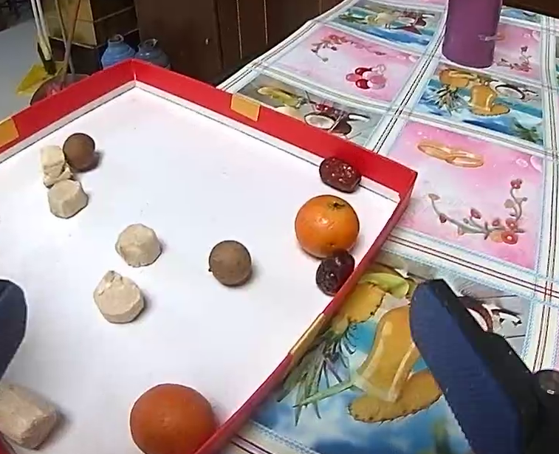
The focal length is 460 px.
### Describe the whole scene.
A shallow white box with a red rim sits on a table covered with a colorful patterned cloth. Inside it are orange citrus fruits, dark red wrinkled dates, round brown fruits and several pale beige chunks. A purple cylindrical object stands further back on the table, and dark gripper fingers show at the edges of the view.

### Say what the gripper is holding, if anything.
Nothing; it appears empty.

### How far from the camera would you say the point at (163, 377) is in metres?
About 0.192 meters.

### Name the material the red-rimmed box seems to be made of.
Cardboard

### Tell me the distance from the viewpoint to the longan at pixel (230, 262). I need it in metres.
About 0.222 meters.

